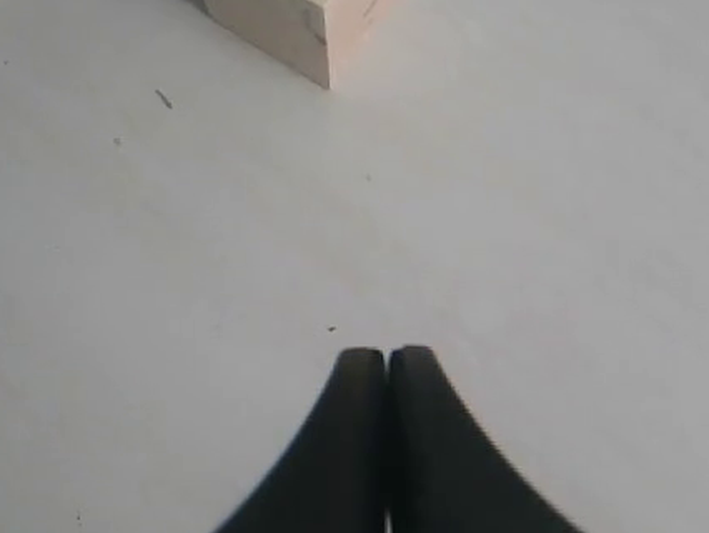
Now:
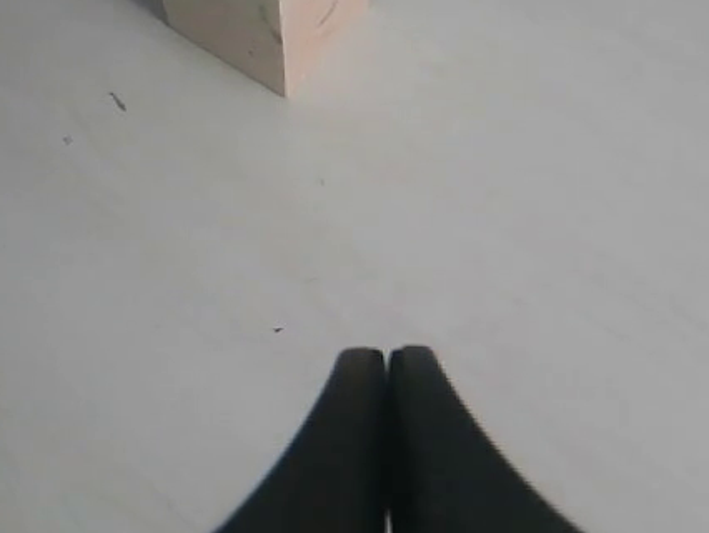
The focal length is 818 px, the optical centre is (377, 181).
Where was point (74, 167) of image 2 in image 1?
[125, 169]
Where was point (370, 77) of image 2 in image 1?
[412, 66]
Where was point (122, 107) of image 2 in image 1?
[168, 105]
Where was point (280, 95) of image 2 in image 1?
[323, 87]
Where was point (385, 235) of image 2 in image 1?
[431, 233]
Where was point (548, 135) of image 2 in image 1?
[593, 123]
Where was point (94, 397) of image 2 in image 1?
[160, 399]
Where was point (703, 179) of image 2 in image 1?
out of view
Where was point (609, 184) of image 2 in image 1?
[655, 173]
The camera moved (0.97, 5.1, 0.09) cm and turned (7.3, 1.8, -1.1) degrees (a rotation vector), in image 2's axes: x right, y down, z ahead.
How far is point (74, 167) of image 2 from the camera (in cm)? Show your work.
Same point in image 1: (125, 169)
Lens distortion: small
With the camera's turn undone = (125, 169) rotated by (-7.3, -1.8, 1.1) degrees = (94, 269)
Parallax in y = 269 - 167 = 102 px
Pixels from centre = 269 - 181 = 88 px
Depth = (focal length * move down - pixels from centre * move ahead) / parallax = (818 * 5.1 - 88 * 0.09) / 102 = (4171.8 - 7.92) / 102 = 4163.88 / 102 = 40.8 cm
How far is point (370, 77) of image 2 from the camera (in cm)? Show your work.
Same point in image 1: (412, 66)
Lens distortion: small
With the camera's turn undone = (412, 66) rotated by (-7.3, -1.8, 1.1) degrees = (387, 171)
Parallax in y = 171 - 77 = 94 px
Pixels from centre = 171 - 181 = -10 px
Depth = (focal length * move down - pixels from centre * move ahead) / parallax = (818 * 5.1 - (-10) * 0.09) / 94 = (4171.8 - (-0.9)) / 94 = 4172.7 / 94 = 44.4 cm
